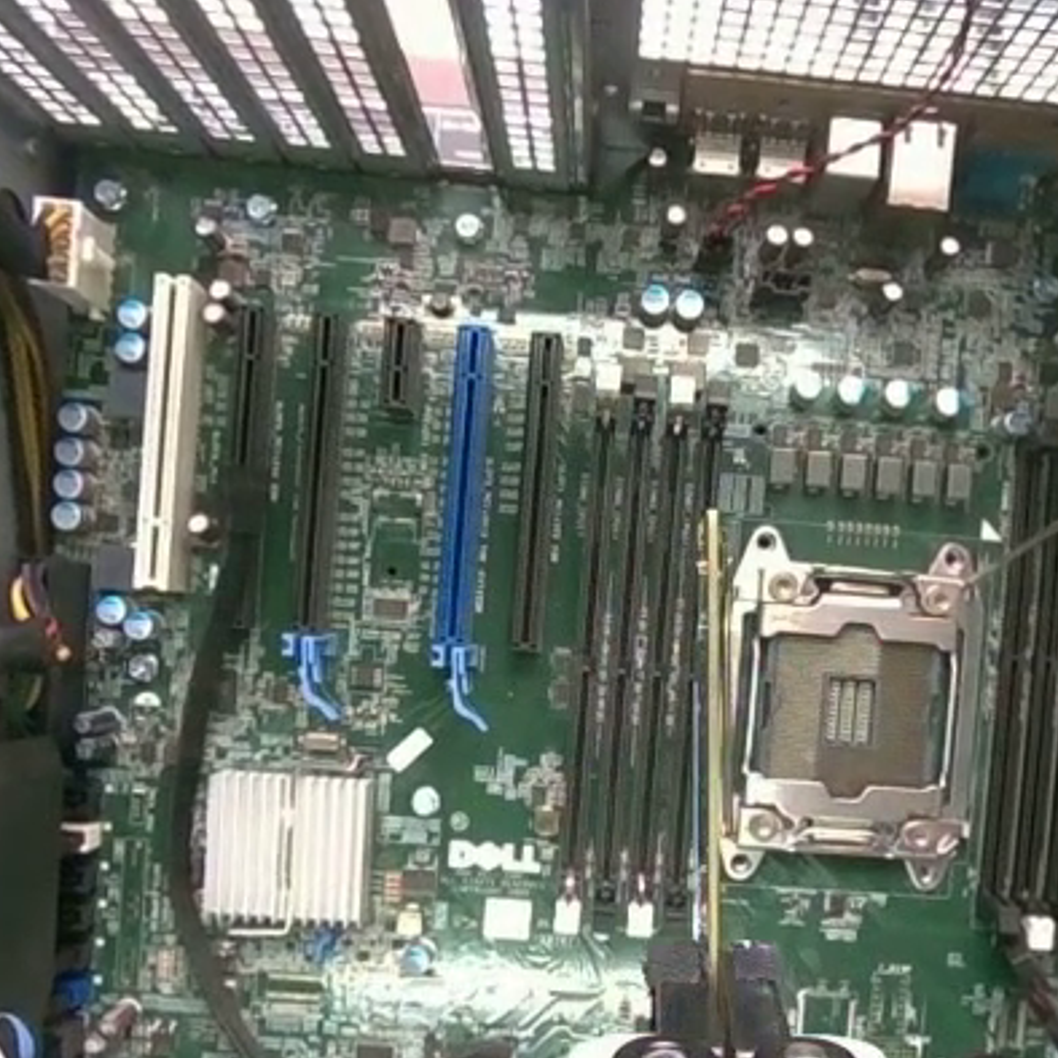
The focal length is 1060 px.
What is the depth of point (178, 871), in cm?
29.9
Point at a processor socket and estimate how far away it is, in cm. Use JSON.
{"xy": [844, 704], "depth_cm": 31.1}
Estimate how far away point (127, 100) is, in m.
0.267
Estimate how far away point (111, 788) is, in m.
0.301
